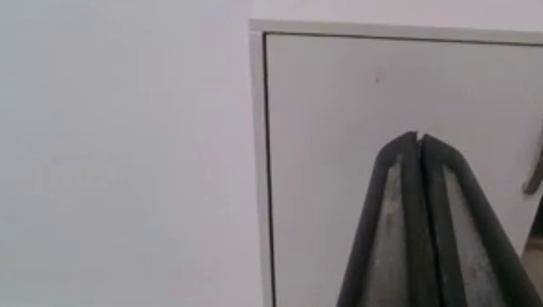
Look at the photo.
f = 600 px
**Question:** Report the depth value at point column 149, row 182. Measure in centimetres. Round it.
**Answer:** The camera is 80 cm from point column 149, row 182.

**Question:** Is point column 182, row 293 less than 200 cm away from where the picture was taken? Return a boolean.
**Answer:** True

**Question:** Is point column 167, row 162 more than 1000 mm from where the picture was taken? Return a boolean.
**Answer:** False

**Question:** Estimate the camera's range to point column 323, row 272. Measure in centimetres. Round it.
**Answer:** Around 51 cm.

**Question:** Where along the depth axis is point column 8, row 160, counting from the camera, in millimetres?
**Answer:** Maybe 790 mm.

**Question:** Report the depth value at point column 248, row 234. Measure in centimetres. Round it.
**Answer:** It's about 84 cm away.

